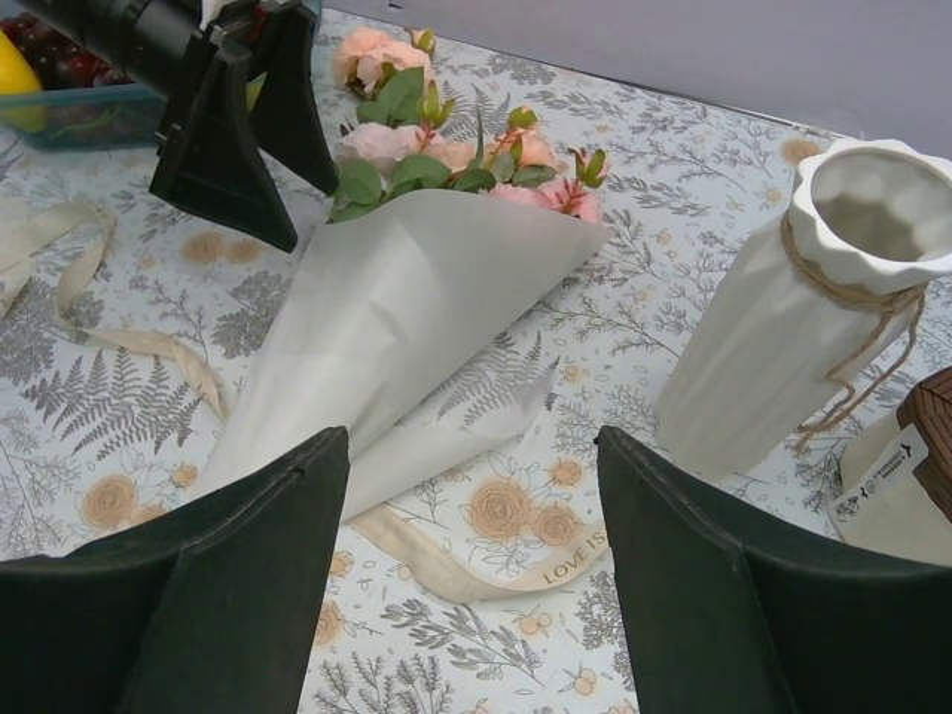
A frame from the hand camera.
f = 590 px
Operator: Straight-line distance from the fingertips of the gripper to the vase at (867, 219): greater than 10 cm?
Robot: yes
Operator: Holding the paper at (405, 289) in place, would the gripper need a rightward shift to come in line with it?
Robot: no
Operator: Would the fingertips stop short of being level with the paper at (405, 289) if the gripper moved 11 cm the way it points?
Robot: yes
